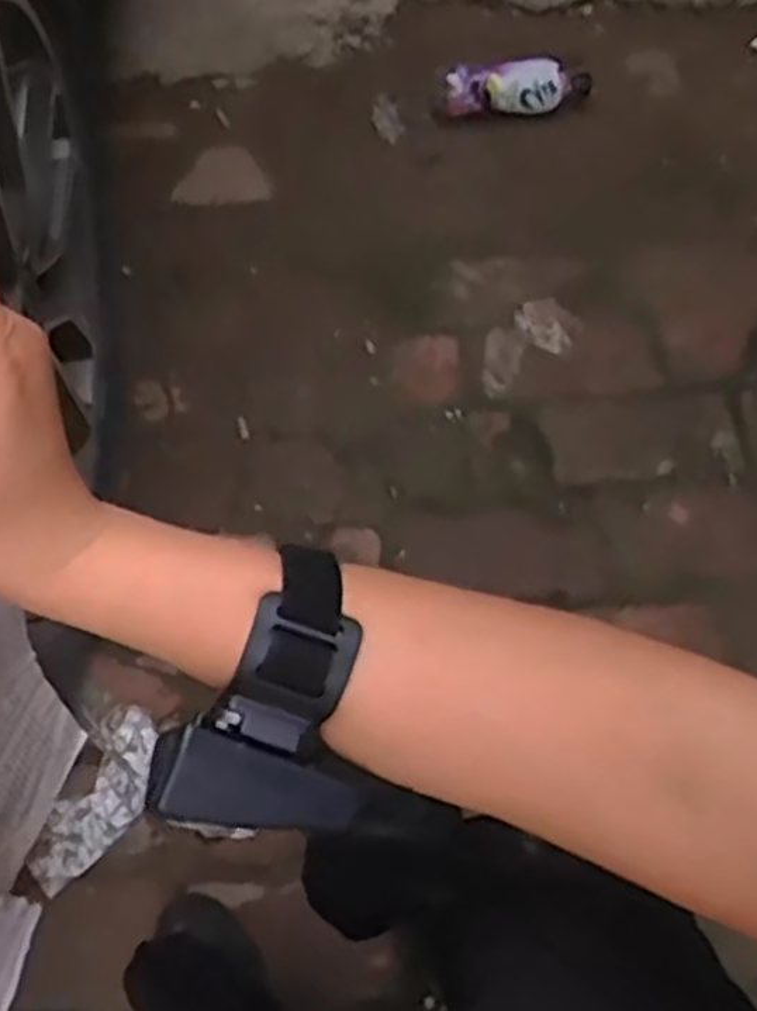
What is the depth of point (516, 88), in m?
1.357
